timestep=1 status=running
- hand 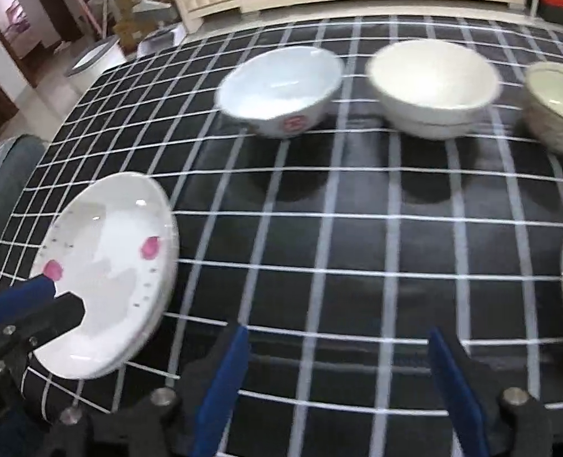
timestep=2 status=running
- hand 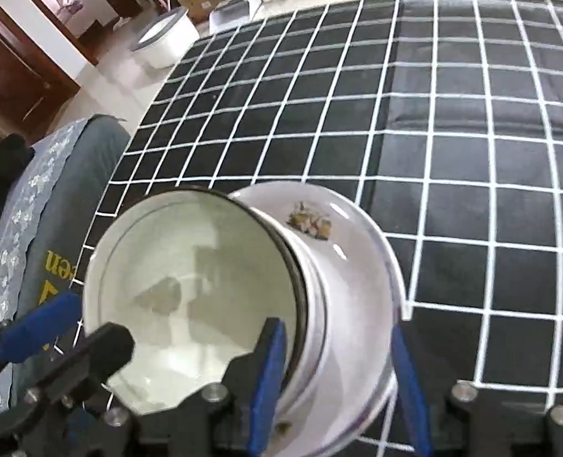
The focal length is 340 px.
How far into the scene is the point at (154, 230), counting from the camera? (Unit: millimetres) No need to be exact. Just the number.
161
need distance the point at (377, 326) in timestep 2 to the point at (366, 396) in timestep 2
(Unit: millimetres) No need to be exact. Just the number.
37
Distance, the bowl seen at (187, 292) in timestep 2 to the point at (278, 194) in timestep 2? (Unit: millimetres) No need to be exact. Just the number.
84
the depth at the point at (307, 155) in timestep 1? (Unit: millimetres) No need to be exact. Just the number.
298
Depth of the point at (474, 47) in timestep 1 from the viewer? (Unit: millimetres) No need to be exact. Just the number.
335
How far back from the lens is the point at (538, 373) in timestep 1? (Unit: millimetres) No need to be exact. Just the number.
156
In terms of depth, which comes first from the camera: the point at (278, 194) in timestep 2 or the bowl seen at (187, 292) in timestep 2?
bowl seen at (187, 292) in timestep 2
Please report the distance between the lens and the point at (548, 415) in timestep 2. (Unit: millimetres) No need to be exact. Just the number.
53
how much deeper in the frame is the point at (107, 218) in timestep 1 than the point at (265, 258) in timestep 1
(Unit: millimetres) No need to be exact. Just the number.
51
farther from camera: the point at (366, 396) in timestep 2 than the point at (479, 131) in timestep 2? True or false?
False
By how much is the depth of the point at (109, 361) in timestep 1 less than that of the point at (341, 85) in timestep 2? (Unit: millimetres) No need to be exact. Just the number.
114
